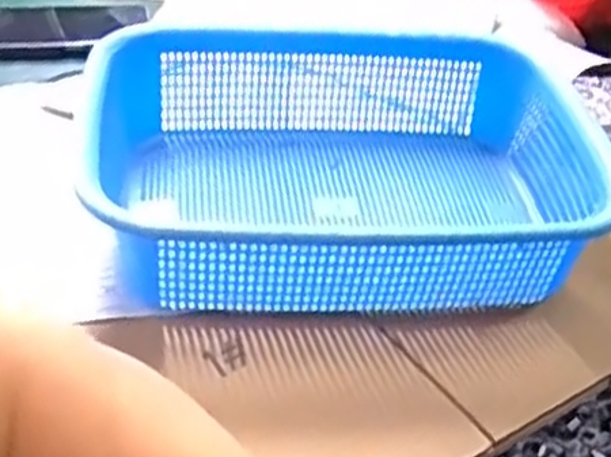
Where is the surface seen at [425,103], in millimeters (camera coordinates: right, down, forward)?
(80, -83, 597)

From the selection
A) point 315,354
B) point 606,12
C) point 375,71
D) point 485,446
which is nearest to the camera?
point 485,446

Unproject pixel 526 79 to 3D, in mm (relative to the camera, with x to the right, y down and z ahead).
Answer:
(138, -93, 564)

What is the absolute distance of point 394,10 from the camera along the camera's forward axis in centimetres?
83.8

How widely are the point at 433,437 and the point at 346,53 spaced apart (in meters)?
0.266

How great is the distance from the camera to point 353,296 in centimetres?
46.4

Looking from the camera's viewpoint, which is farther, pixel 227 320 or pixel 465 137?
pixel 465 137

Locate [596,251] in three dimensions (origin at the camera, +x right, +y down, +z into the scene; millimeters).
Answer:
(164, 13, 500)

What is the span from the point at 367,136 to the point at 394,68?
0.048 meters

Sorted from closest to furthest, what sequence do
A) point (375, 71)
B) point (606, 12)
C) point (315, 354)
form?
1. point (315, 354)
2. point (375, 71)
3. point (606, 12)

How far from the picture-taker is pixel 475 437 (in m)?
0.421

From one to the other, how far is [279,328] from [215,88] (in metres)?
0.187

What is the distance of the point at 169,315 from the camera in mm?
467

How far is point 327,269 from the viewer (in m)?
0.445

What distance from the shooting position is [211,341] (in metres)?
0.457

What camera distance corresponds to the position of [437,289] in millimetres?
469

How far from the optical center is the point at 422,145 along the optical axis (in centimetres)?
60.1

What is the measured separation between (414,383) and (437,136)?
210 millimetres

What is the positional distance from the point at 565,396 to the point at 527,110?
20.6 centimetres

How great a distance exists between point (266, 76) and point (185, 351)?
207 millimetres

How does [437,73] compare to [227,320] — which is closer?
[227,320]

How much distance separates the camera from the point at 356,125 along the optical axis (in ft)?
1.993

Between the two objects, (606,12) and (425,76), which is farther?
(606,12)
